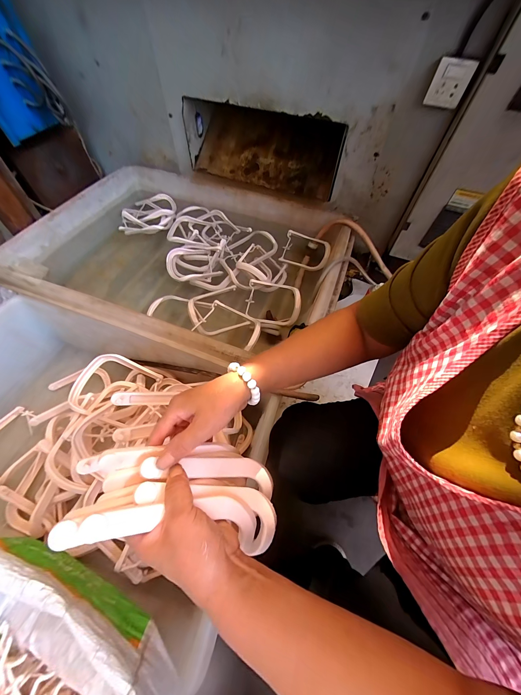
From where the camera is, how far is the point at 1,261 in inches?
31.62

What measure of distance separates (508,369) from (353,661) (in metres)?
0.247

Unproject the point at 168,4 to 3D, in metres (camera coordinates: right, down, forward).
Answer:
(-0.284, -1.053, 0.764)

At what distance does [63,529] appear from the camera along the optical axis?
0.212m

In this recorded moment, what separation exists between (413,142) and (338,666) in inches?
51.77

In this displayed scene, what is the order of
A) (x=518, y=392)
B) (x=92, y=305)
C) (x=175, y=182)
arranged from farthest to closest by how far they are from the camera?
(x=175, y=182) → (x=92, y=305) → (x=518, y=392)

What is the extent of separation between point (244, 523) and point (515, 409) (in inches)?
10.55

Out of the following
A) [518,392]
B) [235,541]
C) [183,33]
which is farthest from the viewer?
[183,33]

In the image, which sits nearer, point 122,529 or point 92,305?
point 122,529

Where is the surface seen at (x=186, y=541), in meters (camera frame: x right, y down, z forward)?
(-0.064, 0.169, 0.216)

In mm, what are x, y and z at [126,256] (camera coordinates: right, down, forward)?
(-575, -392, 1072)

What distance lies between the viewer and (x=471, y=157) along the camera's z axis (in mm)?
797

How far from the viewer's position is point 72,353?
0.903 metres

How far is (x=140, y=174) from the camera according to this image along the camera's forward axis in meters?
1.191

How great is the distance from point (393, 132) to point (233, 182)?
650mm

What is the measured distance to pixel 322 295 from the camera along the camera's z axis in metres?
0.779

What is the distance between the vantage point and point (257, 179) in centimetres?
115.6

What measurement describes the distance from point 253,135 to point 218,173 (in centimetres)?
22.7

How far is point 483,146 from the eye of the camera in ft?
2.484

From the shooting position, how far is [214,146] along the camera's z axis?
3.767 ft

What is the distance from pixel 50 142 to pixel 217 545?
1.589 meters

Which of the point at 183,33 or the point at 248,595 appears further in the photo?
the point at 183,33

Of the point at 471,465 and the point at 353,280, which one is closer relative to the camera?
the point at 471,465
